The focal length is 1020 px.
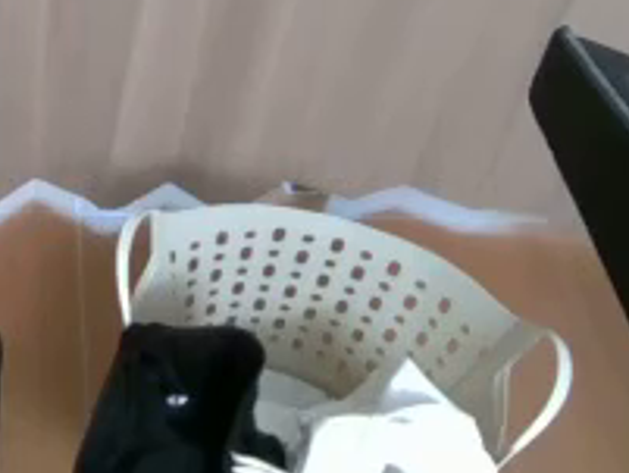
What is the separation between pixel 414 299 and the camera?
4.221ft

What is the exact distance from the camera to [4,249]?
1493 millimetres

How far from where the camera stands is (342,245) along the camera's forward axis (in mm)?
1274

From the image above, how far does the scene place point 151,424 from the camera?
39.37 inches

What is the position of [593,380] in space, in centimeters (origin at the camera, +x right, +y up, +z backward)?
(38.9, -20.1, -162.8)

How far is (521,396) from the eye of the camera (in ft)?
5.047

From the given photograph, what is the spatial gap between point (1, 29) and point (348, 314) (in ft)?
1.877

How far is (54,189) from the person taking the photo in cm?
155.3

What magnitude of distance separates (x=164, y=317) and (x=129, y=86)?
327 millimetres

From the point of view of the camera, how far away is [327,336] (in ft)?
4.555

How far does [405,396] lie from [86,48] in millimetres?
611

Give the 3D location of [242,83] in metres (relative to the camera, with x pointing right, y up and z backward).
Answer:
(-0.099, 0.211, -1.403)

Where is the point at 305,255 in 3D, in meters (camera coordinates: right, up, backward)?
(-0.015, -0.021, -1.291)

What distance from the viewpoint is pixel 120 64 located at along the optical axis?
4.326 ft

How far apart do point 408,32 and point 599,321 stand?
1.904 ft

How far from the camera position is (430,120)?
157.2 cm
